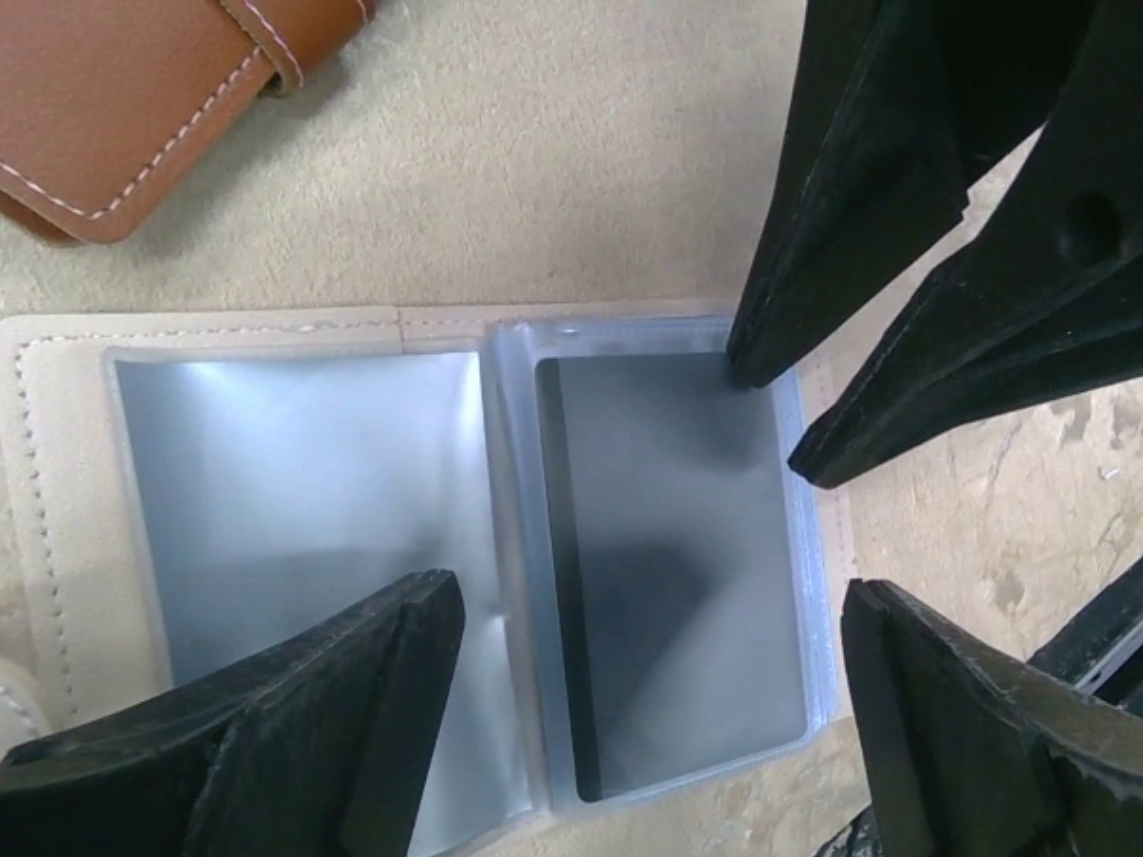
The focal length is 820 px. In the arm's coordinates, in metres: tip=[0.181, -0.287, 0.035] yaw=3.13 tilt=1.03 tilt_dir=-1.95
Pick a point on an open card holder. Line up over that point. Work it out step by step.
Open card holder: at (38, 408)
Where the gripper would land: (617, 591)
Offset right in the image ≈ -0.093 m
Offset up in the image ≈ 0.030 m
Image right, in the arm's axes = (cos(yaw), sin(yaw)) = (cos(3.13), sin(3.13)) = (-1.000, 0.012)
Image up, in the arm's axes = (-sin(yaw), cos(yaw)) = (-0.012, -1.000)
Move = offset right × image right + offset up × image up = -0.093 × (-1.000, 0.012) + 0.030 × (-0.012, -1.000) = (0.093, -0.031) m
Target = tip + move = (0.181, -0.287) + (0.093, -0.031) = (0.274, -0.318) m
Distance to move = √(0.093² + (-0.031)²) = 0.098 m
Lined up before the move (within 0.02 m)? 0.098 ≥ 0.02, so no
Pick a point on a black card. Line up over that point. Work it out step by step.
Black card: at (670, 510)
Where the gripper would land: (617, 591)
Offset right in the image ≈ 0.011 m
Offset up in the image ≈ 0.015 m
Image right, in the arm's axes = (cos(yaw), sin(yaw)) = (cos(3.13), sin(3.13)) = (-1.000, 0.012)
Image up, in the arm's axes = (-sin(yaw), cos(yaw)) = (-0.012, -1.000)
Move = offset right × image right + offset up × image up = 0.011 × (-1.000, 0.012) + 0.015 × (-0.012, -1.000) = (-0.011, -0.015) m
Target = tip + move = (0.181, -0.287) + (-0.011, -0.015) = (0.170, -0.302) m
Distance to move = √((-0.011)² + (-0.015)²) = 0.019 m
Lined up before the move (within 0.02 m)? 0.019 < 0.02, so yes
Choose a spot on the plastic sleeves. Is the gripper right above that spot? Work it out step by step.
Plastic sleeves: at (256, 455)
Where the gripper would land: (617, 591)
Offset right in the image ≈ -0.063 m
Offset up in the image ≈ 0.023 m
Image right, in the arm's axes = (cos(yaw), sin(yaw)) = (cos(3.13), sin(3.13)) = (-1.000, 0.012)
Image up, in the arm's axes = (-sin(yaw), cos(yaw)) = (-0.012, -1.000)
Move = offset right × image right + offset up × image up = -0.063 × (-1.000, 0.012) + 0.023 × (-0.012, -1.000) = (0.063, -0.024) m
Target = tip + move = (0.181, -0.287) + (0.063, -0.024) = (0.244, -0.311) m
Distance to move = √(0.063² + (-0.024)²) = 0.067 m
Lined up (within 0.02 m)? 0.067 ≥ 0.02, so no
